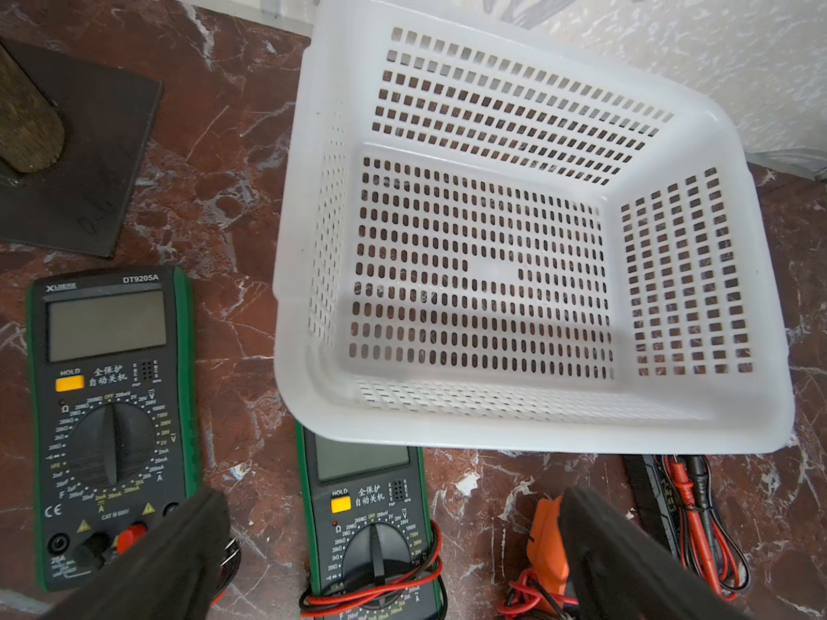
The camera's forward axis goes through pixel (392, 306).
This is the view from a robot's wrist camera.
**Question:** Suppose the fingertips of the gripper sit at the origin. Along the camera axes, x right, y down, z forward, where is the green-edged black multimeter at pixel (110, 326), in inches?
**Answer:** (-7.0, -1.6, 4.8)

